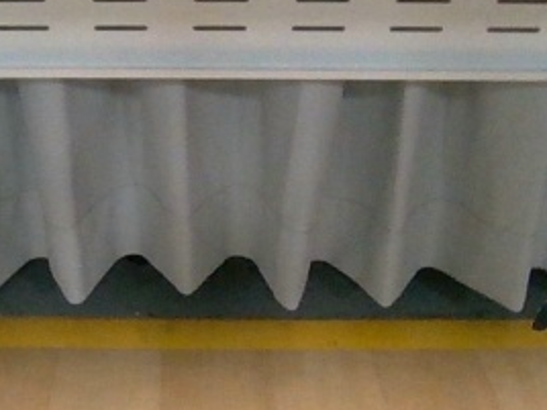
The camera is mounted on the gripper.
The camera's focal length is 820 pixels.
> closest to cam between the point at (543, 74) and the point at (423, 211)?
the point at (543, 74)
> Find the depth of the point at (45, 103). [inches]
30.6 in
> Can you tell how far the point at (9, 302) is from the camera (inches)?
35.7 in
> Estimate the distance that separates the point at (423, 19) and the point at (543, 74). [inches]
5.3 in
